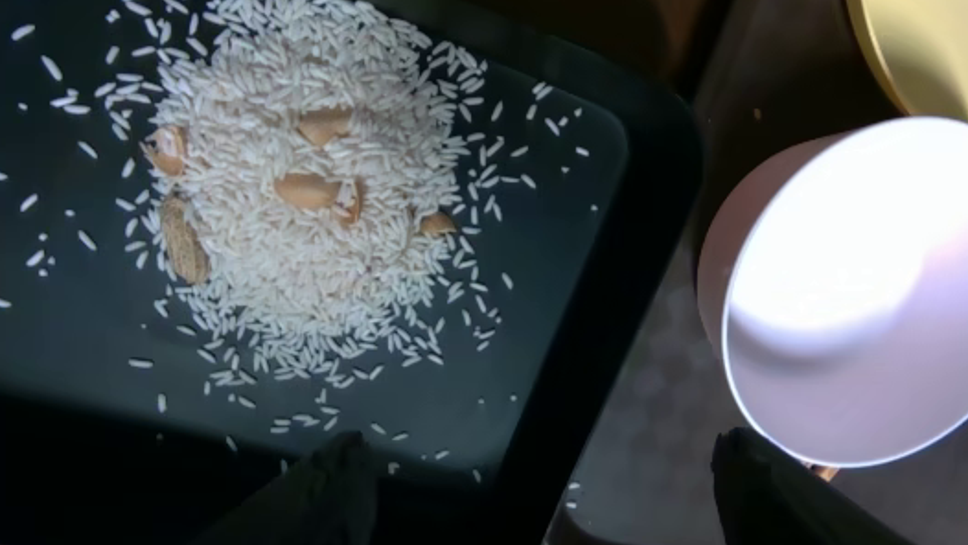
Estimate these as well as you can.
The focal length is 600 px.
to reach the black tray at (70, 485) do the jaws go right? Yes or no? no
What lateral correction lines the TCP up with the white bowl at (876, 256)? right: 13.3 centimetres
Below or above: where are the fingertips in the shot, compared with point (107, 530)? above
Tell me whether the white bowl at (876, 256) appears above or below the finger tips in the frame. above
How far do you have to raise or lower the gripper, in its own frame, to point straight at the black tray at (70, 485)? down: 7.7 centimetres
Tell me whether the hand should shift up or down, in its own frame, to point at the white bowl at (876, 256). down
